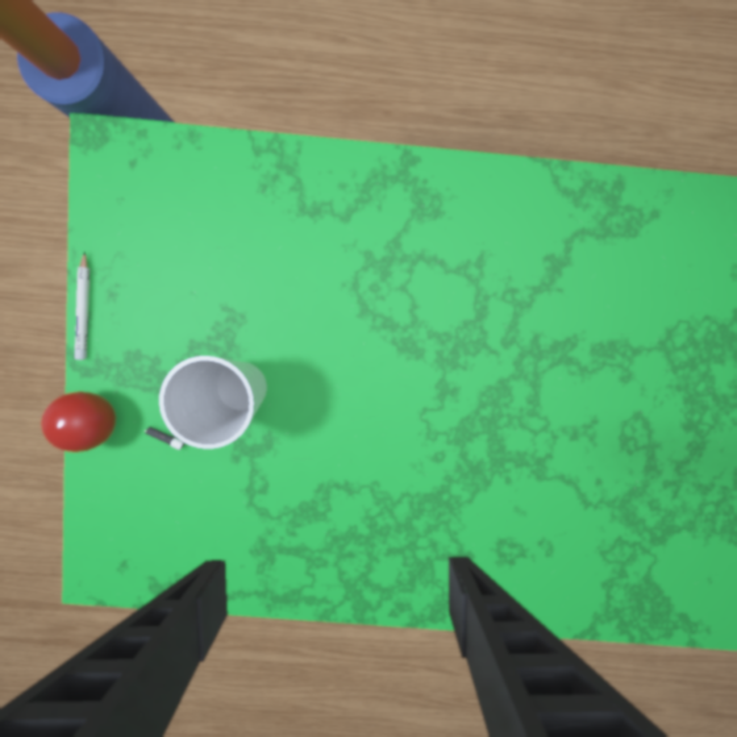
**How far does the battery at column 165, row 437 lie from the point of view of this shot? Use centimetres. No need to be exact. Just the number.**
47

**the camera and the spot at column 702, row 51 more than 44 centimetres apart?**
yes

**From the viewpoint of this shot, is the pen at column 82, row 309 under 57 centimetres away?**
yes

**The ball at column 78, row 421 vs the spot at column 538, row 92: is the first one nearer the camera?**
yes

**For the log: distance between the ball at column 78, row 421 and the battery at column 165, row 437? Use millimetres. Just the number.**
86

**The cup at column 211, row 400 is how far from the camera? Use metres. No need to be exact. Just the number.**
0.45

